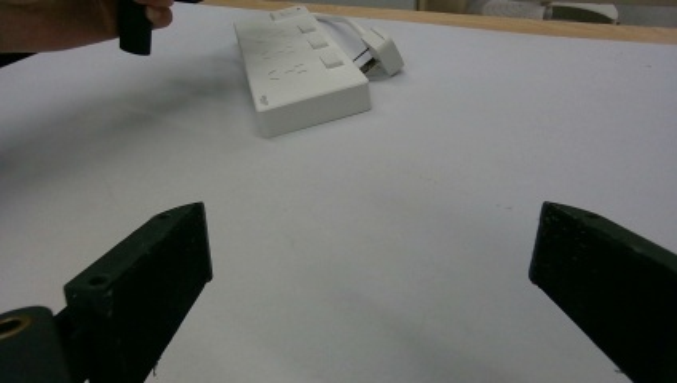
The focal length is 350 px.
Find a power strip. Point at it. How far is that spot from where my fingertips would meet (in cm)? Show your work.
Where the fingertips would meet: at (365, 211), depth ≈ 11.2 cm
Power strip: at (308, 86), depth ≈ 25.9 cm
Ahead = object depth - fingertip depth = 25.9 - 11.2 = 14.7 cm
Right of the fingertips ≈ -3.0 cm
Down from the fingertips ≈ -8.4 cm
Total distance = sqrt(ahead^2 + right^2 + down^2) = sqrt(14.7^2 + (-3.0)^2 + (-8.4)^2) = 17.2 cm
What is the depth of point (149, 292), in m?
0.069
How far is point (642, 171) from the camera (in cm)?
19.3
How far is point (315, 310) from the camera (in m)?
0.158
